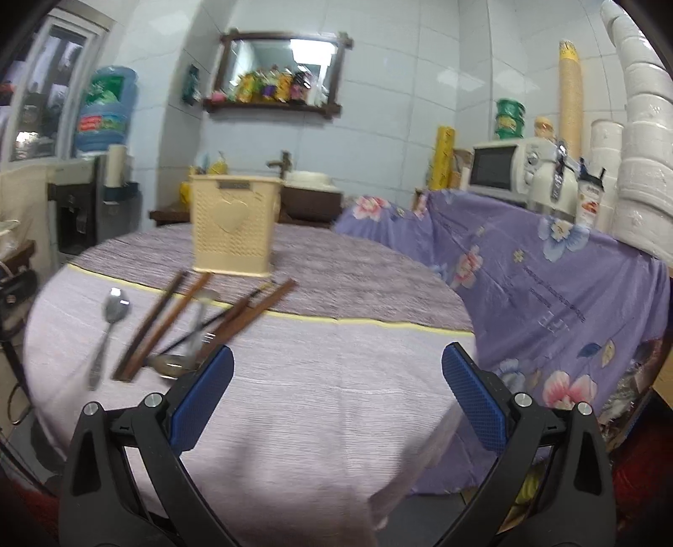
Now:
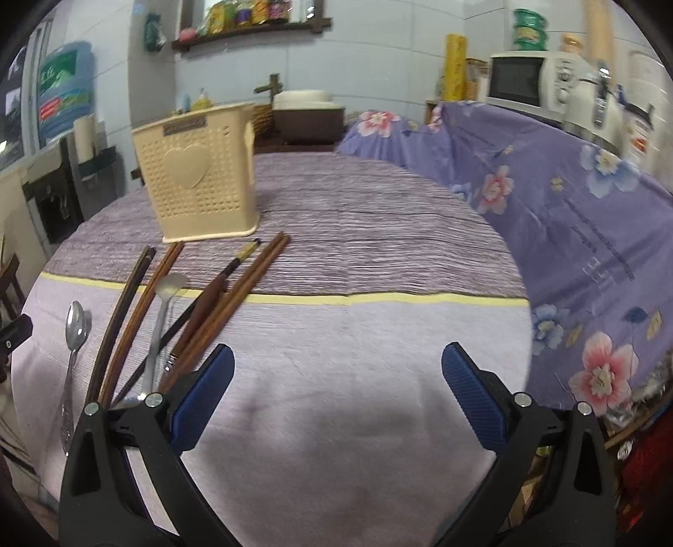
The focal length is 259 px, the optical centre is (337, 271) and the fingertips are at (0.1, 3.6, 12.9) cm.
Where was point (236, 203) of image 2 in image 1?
[260, 252]
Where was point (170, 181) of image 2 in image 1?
[213, 223]
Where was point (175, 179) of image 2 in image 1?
[217, 222]
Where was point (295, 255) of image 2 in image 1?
[300, 294]
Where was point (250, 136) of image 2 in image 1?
[278, 205]
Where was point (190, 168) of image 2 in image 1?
[232, 218]
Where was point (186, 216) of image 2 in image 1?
[219, 254]
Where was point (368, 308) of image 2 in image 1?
[351, 326]
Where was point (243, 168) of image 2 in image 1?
[269, 227]
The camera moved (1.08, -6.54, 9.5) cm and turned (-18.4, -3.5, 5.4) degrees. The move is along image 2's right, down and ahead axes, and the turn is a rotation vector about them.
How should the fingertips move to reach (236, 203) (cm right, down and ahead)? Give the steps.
In image 1: (260, 252)
Lens distortion: too large to triangulate
Estimated depth ≈ 27.3 cm
Right of the camera ≈ -11.5 cm
Down from the camera ≈ -7.8 cm
Offset = (right, down, depth) - fingertips = (-11.5, -7.8, 27.3) - (0.1, 3.6, 12.9) = (-11.6, -11.4, 14.4) cm
Between the fingers? no
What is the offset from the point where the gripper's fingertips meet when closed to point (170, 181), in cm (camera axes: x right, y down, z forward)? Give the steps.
In image 1: (213, 223)
Lens distortion: too large to triangulate
Estimated depth ≈ 23.7 cm
Right of the camera ≈ -19.0 cm
Down from the camera ≈ -10.3 cm
Offset = (right, down, depth) - fingertips = (-19.0, -10.3, 23.7) - (0.1, 3.6, 12.9) = (-19.1, -13.9, 10.8) cm
Between the fingers? no
